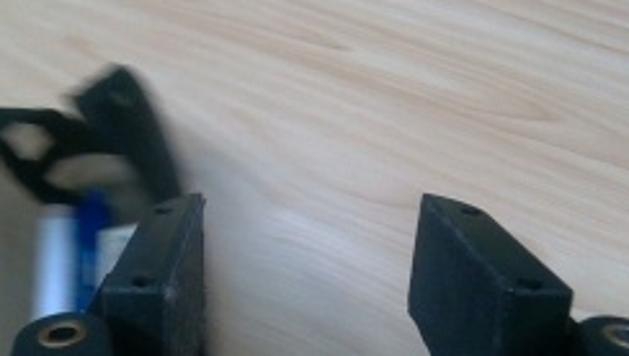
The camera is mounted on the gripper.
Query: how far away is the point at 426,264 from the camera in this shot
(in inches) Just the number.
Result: 4.3
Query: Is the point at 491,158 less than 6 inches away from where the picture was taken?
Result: no
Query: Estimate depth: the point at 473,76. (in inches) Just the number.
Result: 10.3
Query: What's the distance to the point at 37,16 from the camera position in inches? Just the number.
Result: 12.4
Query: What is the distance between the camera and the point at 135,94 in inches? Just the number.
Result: 7.8
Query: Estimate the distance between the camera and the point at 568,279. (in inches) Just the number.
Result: 8.0
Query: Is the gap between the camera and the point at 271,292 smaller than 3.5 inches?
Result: no
